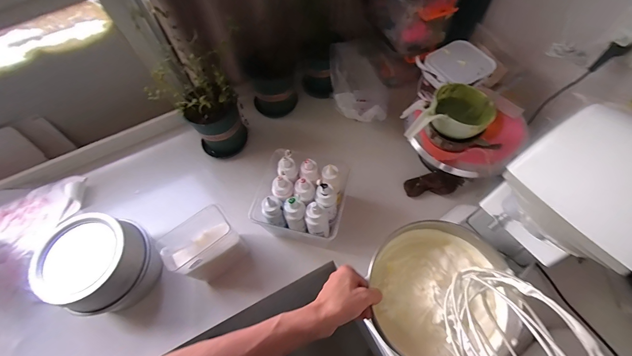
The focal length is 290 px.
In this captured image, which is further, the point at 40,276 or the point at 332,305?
the point at 40,276

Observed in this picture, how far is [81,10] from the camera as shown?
2.607 feet

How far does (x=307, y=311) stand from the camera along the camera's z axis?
1.309 feet

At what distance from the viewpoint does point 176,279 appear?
71.5 cm

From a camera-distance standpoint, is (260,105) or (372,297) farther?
(260,105)

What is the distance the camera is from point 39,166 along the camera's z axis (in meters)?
0.85

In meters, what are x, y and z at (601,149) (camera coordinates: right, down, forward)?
(0.263, -0.026, 0.271)

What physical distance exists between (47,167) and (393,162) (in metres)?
1.03

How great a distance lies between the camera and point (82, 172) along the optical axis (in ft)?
2.97

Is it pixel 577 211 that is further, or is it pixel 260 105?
pixel 260 105

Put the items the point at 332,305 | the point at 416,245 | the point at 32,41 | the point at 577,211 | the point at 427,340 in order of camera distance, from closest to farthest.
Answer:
1. the point at 577,211
2. the point at 332,305
3. the point at 427,340
4. the point at 416,245
5. the point at 32,41

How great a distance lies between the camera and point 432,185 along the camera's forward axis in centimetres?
77.5

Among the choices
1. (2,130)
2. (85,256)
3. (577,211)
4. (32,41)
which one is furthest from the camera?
(2,130)

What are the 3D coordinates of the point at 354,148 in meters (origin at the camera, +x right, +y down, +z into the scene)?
(0.130, -0.099, 0.991)

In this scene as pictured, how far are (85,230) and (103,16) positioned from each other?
627 millimetres

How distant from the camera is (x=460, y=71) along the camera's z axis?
0.68 meters

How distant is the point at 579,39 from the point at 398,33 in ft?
1.31

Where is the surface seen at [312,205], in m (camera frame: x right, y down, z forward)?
(-0.008, 0.058, 0.620)

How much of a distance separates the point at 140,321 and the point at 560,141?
887mm

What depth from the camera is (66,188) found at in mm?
834

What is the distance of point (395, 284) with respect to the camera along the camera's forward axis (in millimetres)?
518

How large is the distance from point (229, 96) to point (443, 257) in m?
0.62

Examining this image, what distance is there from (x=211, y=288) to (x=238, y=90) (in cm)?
64.1
